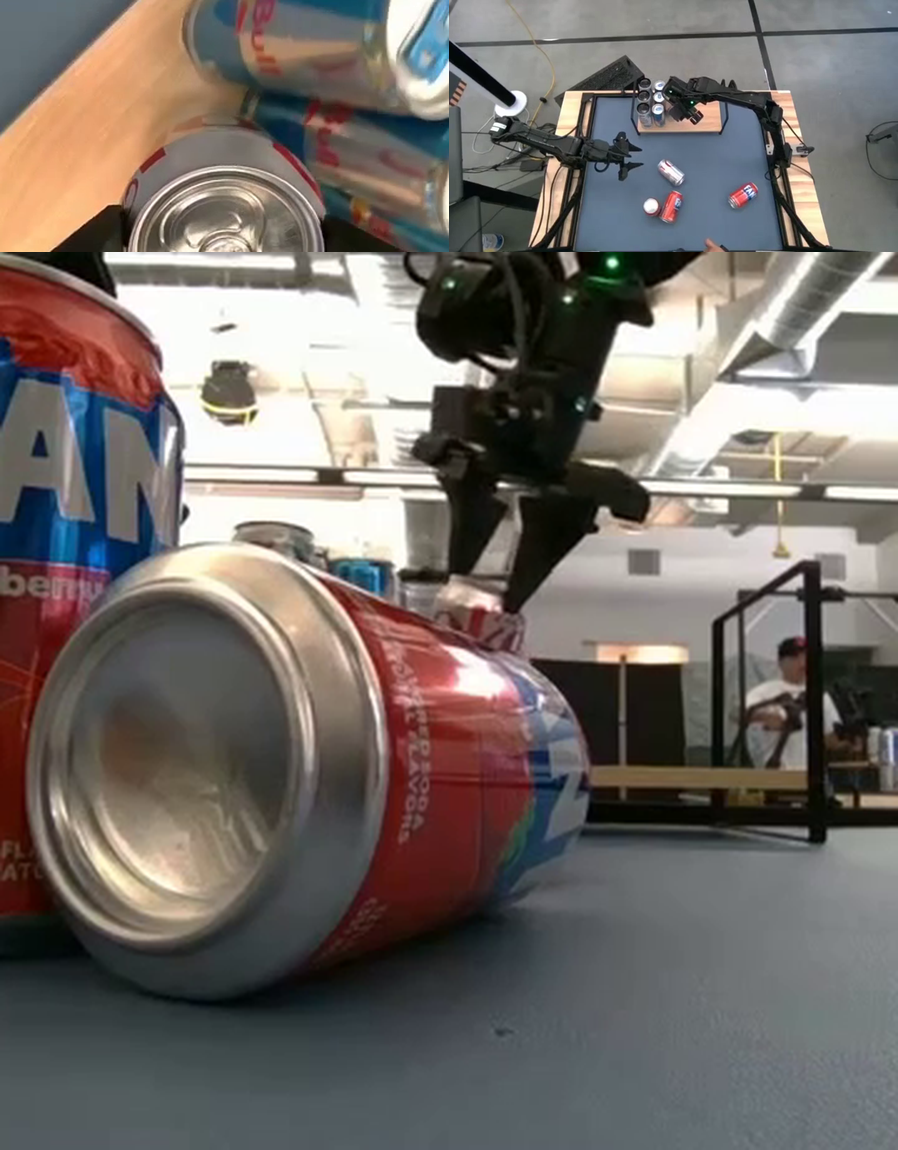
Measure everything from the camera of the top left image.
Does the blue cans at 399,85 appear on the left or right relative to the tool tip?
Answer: right
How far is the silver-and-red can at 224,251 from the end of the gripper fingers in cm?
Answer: about 0.8 cm
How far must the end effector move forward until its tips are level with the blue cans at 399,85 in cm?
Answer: about 0.8 cm
